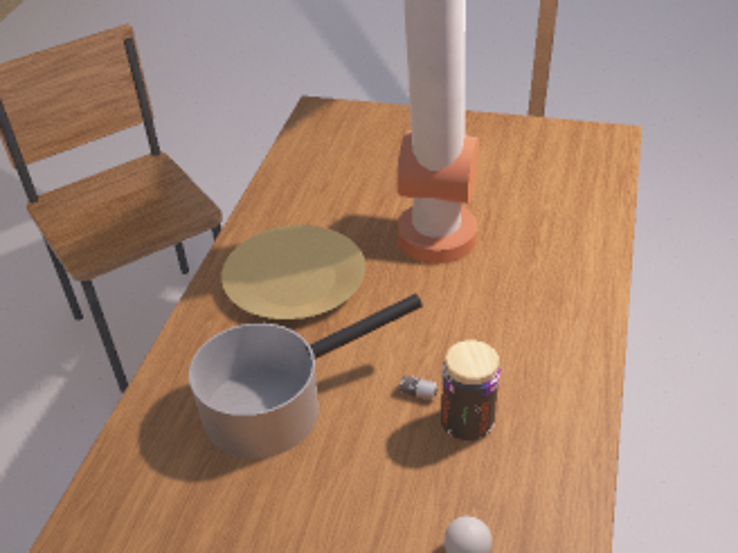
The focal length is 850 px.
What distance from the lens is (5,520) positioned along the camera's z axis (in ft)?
6.981

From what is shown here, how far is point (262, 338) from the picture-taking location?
1.214 meters

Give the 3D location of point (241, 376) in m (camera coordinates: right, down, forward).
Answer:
(-0.188, 0.148, 1.246)

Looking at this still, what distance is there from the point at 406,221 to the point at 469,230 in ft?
0.355

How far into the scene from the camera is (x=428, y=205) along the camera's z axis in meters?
1.391

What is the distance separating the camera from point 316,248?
146.1 centimetres

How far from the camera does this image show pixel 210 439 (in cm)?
116.0

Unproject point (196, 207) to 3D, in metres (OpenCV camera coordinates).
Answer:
(-0.473, -0.186, 2.346)

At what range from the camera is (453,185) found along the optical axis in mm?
1339

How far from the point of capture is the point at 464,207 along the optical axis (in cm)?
148.6

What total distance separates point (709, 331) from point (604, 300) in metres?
1.378

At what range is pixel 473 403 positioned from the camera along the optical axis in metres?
1.090

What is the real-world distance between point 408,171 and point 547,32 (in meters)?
1.081

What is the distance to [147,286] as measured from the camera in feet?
9.217

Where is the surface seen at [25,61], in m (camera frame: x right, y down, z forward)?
(-0.876, -0.545, 2.198)
